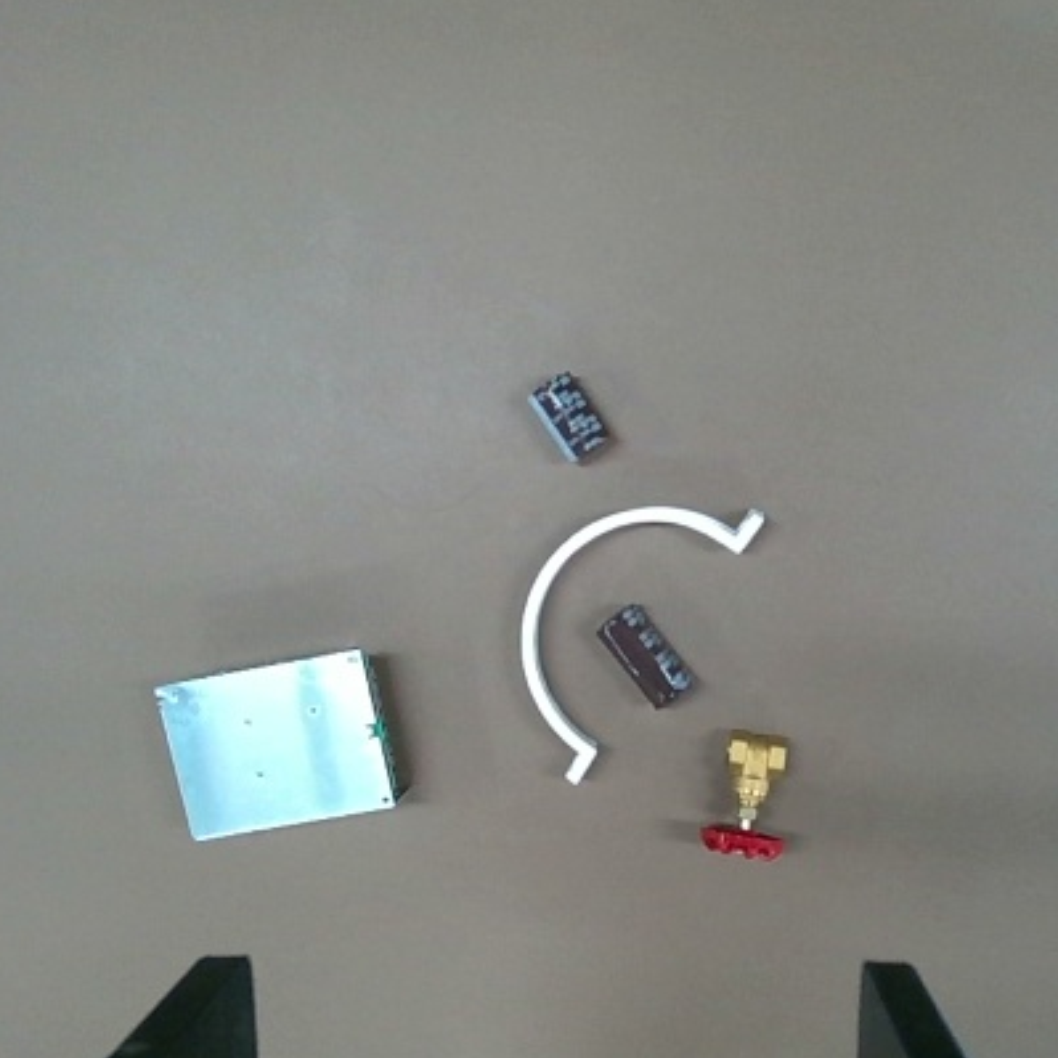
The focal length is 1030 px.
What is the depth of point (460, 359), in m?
0.62
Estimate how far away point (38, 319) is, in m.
0.63
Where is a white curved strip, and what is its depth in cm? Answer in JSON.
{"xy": [733, 539], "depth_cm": 61.0}
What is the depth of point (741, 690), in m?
0.64
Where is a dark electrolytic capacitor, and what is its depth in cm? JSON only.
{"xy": [632, 637], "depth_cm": 62.2}
